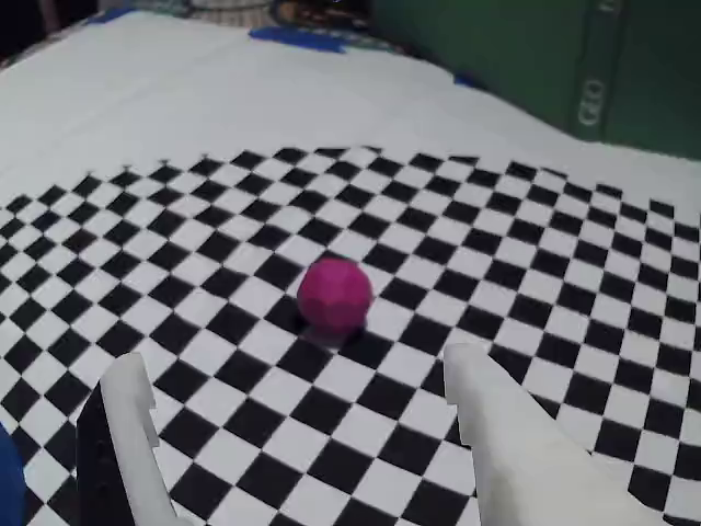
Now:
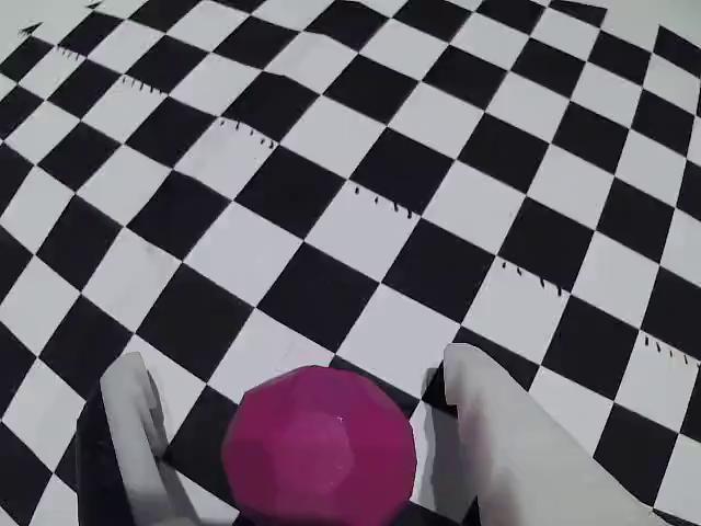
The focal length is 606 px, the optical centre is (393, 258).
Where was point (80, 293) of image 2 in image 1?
[221, 264]
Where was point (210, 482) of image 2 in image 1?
[284, 325]
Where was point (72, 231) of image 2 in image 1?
[215, 243]
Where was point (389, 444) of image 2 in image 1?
[361, 275]
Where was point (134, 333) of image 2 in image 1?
[250, 277]
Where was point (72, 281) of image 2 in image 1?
[217, 260]
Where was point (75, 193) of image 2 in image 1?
[214, 230]
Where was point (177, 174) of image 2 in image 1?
[267, 225]
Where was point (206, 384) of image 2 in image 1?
[284, 292]
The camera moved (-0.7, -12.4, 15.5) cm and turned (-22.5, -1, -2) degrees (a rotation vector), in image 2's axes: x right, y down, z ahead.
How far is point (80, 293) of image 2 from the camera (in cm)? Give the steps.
Same point in image 1: (221, 264)
Lens distortion: too large to triangulate
Estimated depth ~ 12.5 cm
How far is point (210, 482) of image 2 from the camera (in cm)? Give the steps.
Same point in image 1: (284, 325)
Lens distortion: too large to triangulate
Estimated depth ~ 11.0 cm
